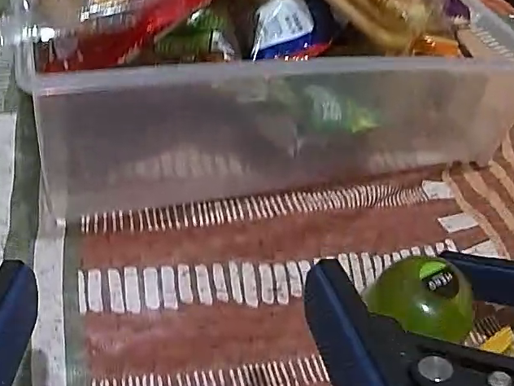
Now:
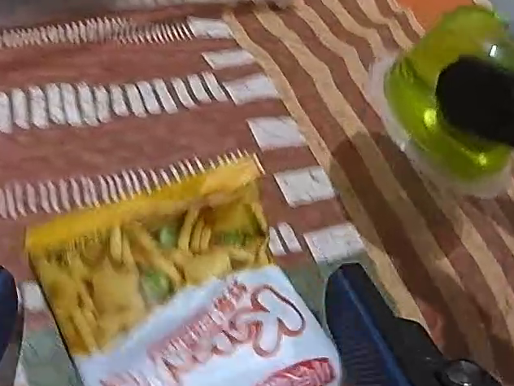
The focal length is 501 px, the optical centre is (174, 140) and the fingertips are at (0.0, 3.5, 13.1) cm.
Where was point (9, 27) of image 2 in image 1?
[290, 188]
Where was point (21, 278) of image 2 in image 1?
out of view
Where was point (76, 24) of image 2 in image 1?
[348, 188]
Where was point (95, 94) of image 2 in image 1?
[373, 261]
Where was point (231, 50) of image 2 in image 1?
[456, 212]
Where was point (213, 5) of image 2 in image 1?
[438, 167]
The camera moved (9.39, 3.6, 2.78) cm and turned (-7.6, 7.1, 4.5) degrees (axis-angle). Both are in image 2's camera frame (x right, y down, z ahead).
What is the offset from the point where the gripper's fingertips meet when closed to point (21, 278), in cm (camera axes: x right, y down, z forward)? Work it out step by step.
Match in image 1: out of view, so can't triangulate
Depth ≈ 13.4 cm
Right of the camera ≈ -4.3 cm
Down from the camera ≈ 3.9 cm
Offset = (right, down, depth) - fingertips = (-4.3, 3.9, 13.4) - (0.0, 3.5, 13.1) = (-4.3, 0.4, 0.3) cm
Between the fingers? maybe
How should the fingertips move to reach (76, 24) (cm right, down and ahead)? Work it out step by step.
Match in image 1: (348, 188)
Lens distortion: small
Without the rotation = (348, 188) rotated by (7.6, -7.1, -4.5) degrees = (281, 110)
Disparity in x = 281 - 76 = 205 px
Pixels from centre = 281 - 174 = 107 px
Depth = (focal length × move right - pixels from centre × move ahead) / disparity = (501 × 9.39 - 107 × 2.78) / 205 = (4704.39 - 297.46) / 205 = 4406.93 / 205 = 21.5 cm
Right of the camera ≈ -4.3 cm
Down from the camera ≈ -5.1 cm
Offset = (right, down, depth) - fingertips = (-4.3, -5.1, 21.5) - (0.0, 3.5, 13.1) = (-4.3, -8.6, 8.4) cm
Between the fingers? no
